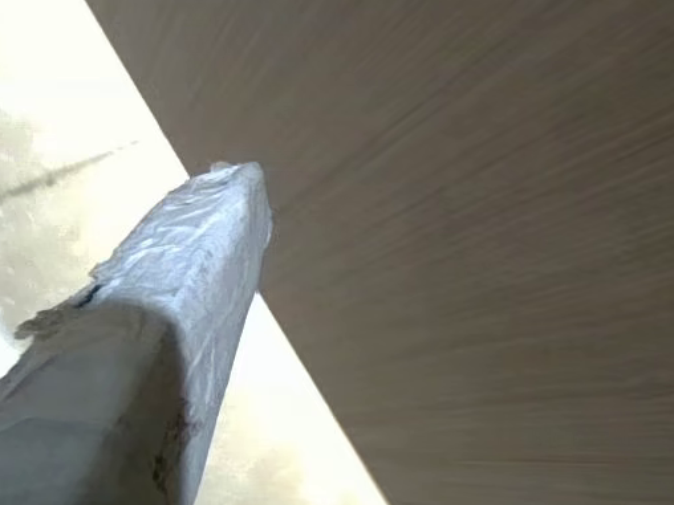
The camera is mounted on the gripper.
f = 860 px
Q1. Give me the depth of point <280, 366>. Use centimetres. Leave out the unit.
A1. 54.1

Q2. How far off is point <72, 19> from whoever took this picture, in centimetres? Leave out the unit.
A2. 54.8

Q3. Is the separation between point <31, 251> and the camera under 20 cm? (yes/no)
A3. no

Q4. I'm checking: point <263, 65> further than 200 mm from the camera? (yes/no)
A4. yes

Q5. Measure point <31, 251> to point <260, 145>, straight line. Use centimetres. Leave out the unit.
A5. 27.4

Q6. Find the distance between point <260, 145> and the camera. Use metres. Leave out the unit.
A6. 0.279

